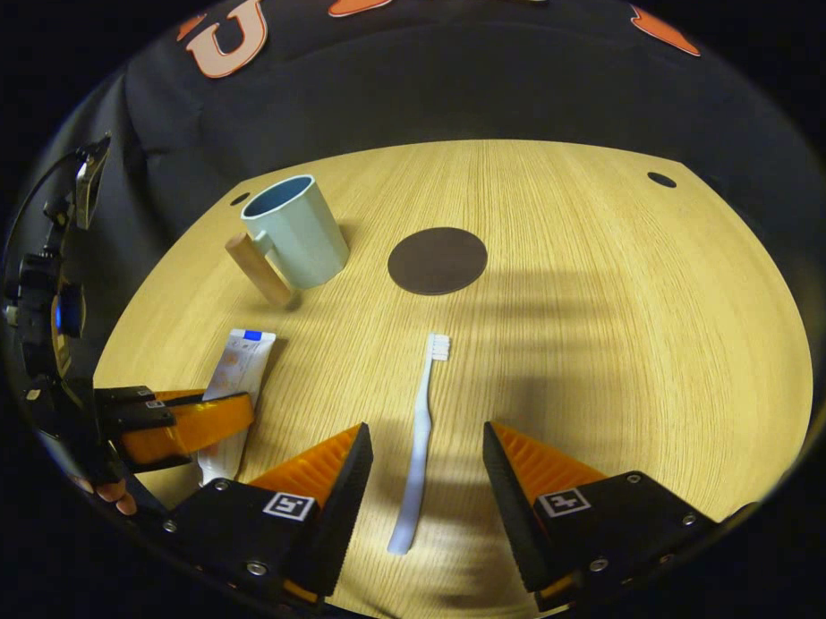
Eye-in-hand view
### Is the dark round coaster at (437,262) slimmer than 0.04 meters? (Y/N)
N

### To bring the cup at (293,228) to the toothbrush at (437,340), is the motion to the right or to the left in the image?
right

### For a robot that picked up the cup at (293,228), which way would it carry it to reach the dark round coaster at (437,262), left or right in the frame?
right

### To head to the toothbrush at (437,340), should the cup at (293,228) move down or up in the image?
down

